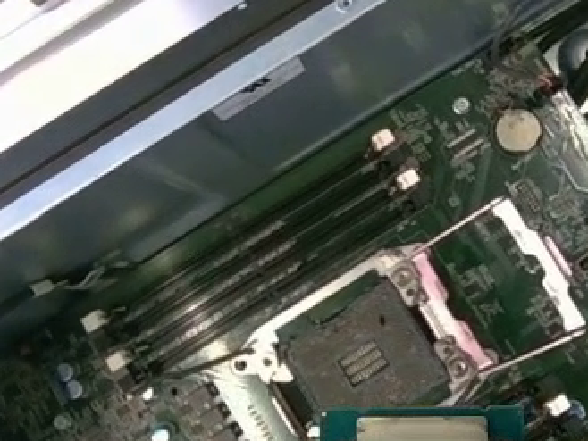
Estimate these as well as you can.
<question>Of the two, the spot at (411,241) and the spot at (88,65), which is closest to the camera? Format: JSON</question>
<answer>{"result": "spot at (411,241)"}</answer>
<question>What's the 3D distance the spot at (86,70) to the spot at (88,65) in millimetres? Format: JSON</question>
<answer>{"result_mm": 3}</answer>
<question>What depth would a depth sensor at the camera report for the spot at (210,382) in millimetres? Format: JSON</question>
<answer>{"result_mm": 321}</answer>
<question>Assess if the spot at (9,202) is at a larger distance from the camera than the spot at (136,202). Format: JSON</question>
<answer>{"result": false}</answer>
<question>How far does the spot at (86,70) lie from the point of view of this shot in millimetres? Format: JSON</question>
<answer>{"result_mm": 368}</answer>
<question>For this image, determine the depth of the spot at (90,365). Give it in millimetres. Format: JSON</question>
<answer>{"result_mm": 331}</answer>
